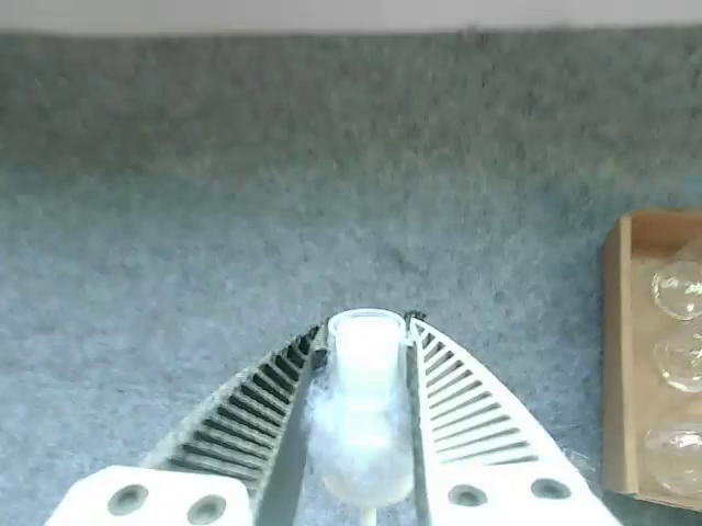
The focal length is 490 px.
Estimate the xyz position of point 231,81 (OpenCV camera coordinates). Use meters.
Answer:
(-0.096, -0.146, 0.402)

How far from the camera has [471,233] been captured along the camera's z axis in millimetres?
337

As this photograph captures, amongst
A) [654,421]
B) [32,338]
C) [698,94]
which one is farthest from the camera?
[32,338]

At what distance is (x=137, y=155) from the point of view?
1.312 feet

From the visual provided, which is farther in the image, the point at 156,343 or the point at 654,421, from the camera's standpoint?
the point at 156,343

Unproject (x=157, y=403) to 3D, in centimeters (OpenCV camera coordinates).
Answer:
(-13.2, 9.7, 34.2)

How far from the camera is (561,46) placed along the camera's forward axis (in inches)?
14.24

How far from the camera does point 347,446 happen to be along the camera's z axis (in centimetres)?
11.8

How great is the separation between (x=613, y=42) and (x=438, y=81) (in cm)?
12.6

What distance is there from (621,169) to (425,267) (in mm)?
146

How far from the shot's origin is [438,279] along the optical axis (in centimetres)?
33.2

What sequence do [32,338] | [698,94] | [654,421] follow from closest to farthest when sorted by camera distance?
[654,421], [698,94], [32,338]

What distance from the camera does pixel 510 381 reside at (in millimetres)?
307

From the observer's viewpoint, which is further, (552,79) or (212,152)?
(212,152)

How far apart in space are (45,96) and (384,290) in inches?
13.57

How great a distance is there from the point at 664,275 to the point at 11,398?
453 mm

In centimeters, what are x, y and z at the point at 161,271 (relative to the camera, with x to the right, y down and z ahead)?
(-14.0, 0.7, 36.9)

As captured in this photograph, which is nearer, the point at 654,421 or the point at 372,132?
the point at 654,421

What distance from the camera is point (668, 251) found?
31.1cm

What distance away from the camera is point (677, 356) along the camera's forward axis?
294 mm

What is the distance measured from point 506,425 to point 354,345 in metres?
0.04

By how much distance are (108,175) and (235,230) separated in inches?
4.82

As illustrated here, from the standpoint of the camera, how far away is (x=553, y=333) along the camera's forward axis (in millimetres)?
311
